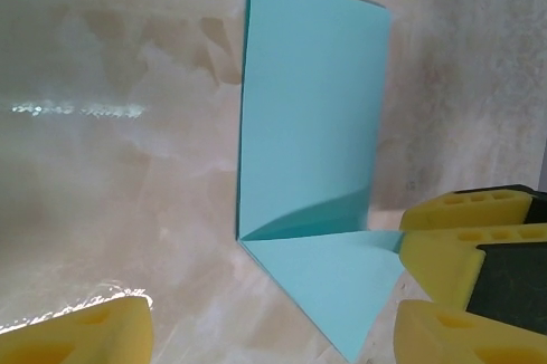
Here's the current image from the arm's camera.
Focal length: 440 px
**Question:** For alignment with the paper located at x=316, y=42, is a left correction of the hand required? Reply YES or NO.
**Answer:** NO.

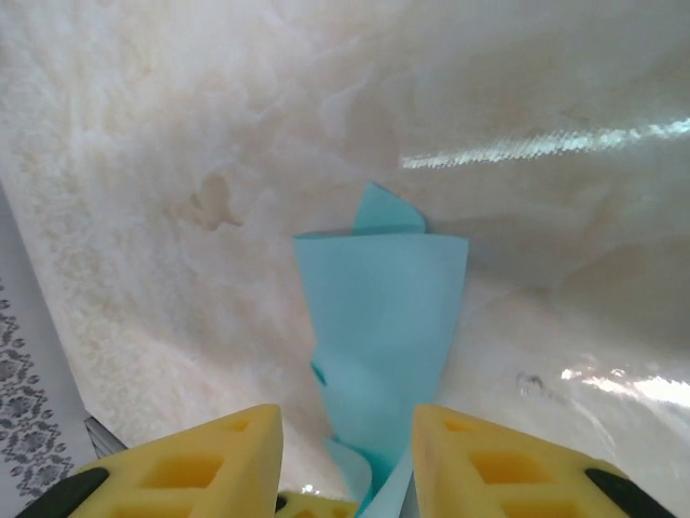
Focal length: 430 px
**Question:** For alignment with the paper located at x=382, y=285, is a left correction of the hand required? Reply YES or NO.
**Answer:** NO.

